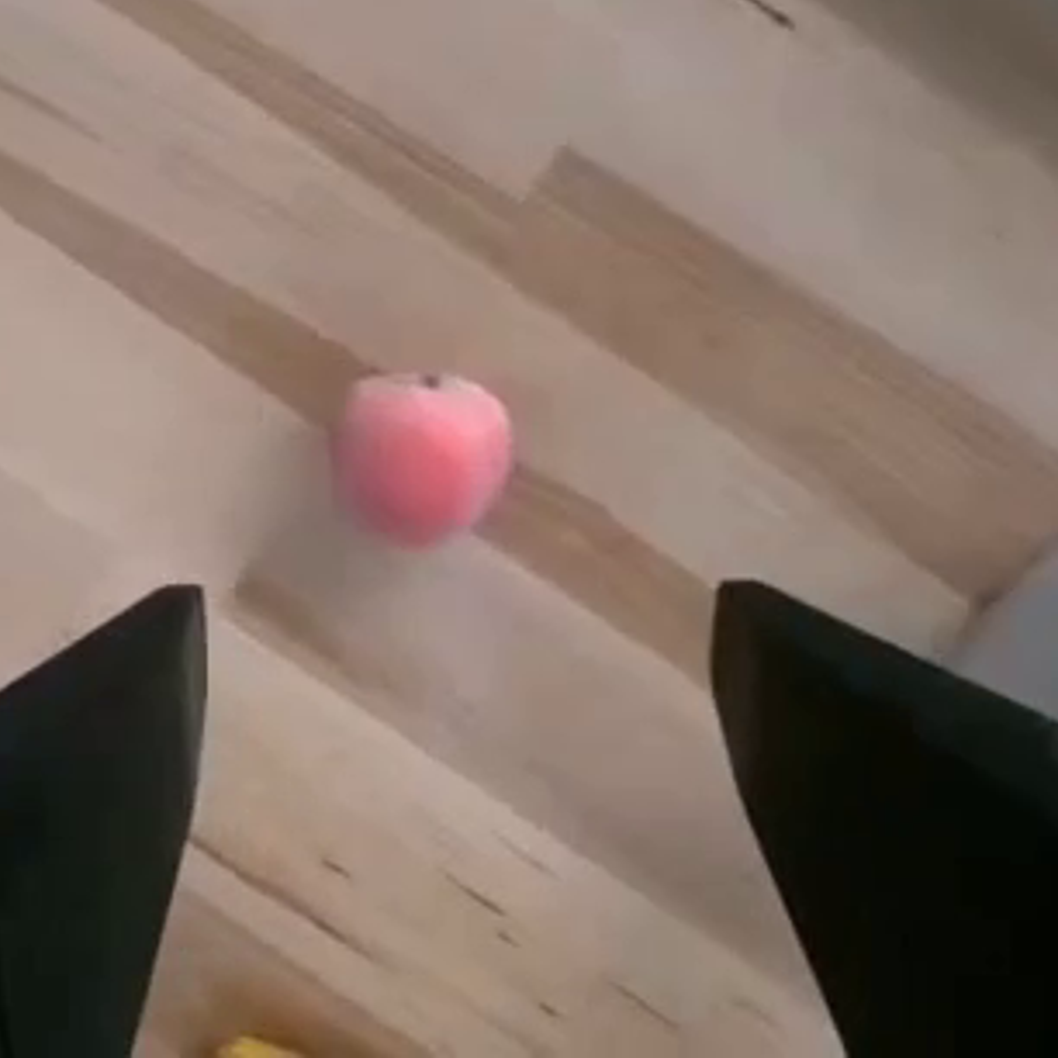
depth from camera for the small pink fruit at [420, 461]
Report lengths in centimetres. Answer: about 19.7 cm
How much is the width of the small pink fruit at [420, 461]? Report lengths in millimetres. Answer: about 32 mm
